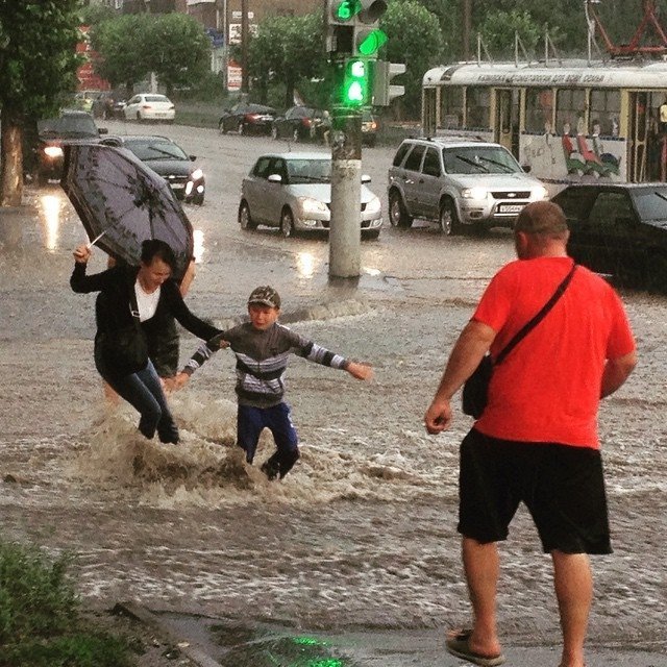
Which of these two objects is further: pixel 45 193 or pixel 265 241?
pixel 45 193

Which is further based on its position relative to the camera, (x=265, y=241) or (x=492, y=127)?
(x=492, y=127)

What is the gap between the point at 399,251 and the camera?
2733cm

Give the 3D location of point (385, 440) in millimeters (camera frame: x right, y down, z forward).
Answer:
(333, 690, 11148)

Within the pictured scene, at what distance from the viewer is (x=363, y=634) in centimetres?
657

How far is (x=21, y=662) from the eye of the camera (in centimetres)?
550

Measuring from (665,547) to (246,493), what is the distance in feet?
7.46

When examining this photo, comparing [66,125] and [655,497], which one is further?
[66,125]

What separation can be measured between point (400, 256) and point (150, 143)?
46.7 ft

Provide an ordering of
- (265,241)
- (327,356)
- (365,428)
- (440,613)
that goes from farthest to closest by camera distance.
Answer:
1. (265,241)
2. (365,428)
3. (327,356)
4. (440,613)

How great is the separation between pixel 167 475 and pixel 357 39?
41.1 ft

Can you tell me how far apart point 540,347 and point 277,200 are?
24.5 m

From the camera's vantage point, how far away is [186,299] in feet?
64.0

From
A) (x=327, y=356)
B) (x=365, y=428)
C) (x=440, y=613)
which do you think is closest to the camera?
(x=440, y=613)

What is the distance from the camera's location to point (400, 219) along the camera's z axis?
3281 cm

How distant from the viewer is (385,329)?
17.3m

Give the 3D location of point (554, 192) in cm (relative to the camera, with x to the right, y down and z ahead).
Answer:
(438, -279, 3409)

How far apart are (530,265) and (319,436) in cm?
539

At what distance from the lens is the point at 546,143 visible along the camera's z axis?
115ft

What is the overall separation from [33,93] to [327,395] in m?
22.7

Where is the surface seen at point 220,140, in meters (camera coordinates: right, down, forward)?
(-4.61, -7.88, 70.31)

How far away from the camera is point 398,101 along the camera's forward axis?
72938mm

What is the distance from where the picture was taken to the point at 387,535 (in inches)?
332
